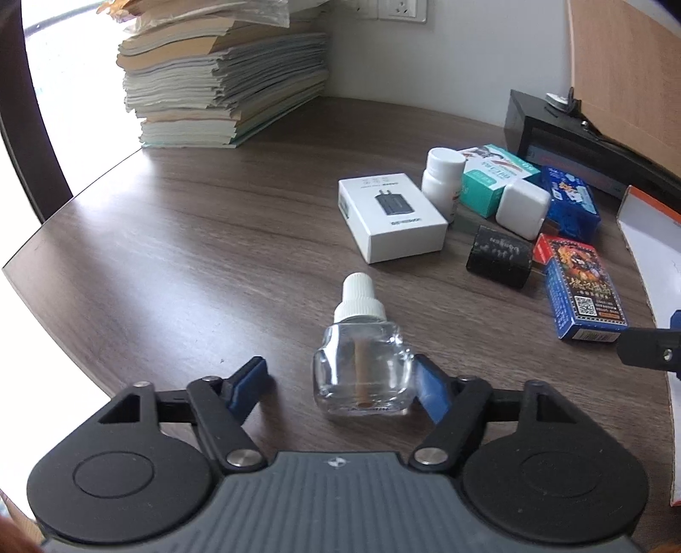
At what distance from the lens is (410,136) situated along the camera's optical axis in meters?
0.381

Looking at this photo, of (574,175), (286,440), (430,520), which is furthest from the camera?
(574,175)

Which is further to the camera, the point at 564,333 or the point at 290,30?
the point at 290,30

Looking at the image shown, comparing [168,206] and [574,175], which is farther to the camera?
[574,175]

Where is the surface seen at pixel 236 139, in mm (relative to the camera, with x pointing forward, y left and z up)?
(374, 136, 202)

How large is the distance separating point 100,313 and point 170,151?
0.300 metres

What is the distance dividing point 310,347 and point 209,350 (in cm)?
5.9

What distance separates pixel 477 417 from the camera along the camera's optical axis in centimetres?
7.6

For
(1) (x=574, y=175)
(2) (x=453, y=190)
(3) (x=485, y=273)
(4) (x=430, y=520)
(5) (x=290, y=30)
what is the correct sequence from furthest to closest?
1. (5) (x=290, y=30)
2. (1) (x=574, y=175)
3. (2) (x=453, y=190)
4. (3) (x=485, y=273)
5. (4) (x=430, y=520)

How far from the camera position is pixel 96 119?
44.3cm

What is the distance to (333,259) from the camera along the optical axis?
0.722 feet

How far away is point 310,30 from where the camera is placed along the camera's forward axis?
43.9cm

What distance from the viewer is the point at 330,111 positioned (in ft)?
1.517

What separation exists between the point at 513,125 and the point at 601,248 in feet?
0.702

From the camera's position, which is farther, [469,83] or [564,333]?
[469,83]

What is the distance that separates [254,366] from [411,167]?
0.271m

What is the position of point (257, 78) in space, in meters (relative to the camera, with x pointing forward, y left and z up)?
(0.346, 0.108, 0.284)

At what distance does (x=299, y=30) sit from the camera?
0.401m

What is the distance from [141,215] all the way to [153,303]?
138 mm

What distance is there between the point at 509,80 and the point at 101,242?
0.622 meters

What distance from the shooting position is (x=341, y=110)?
466mm

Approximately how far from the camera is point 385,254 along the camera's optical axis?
211mm

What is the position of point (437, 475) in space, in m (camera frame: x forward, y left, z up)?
(0.055, -0.020, -0.038)
